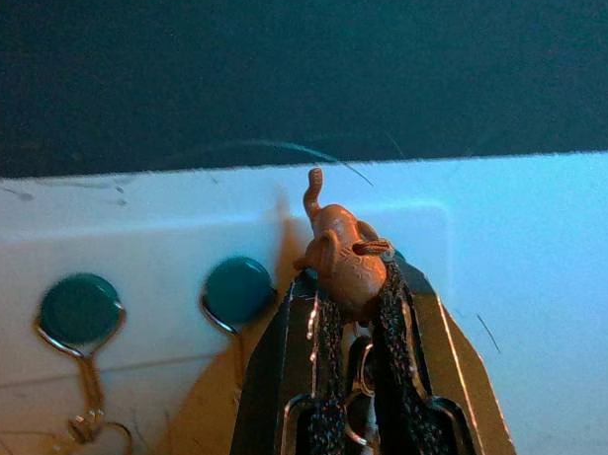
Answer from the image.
the spot at pixel (x=535, y=83) camera range: 14.5 cm
depth of the orange elephant charm at pixel (x=340, y=258): 9.0 cm
nearest pick (the spot at pixel (x=527, y=78), the spot at pixel (x=125, y=438)): the spot at pixel (x=125, y=438)
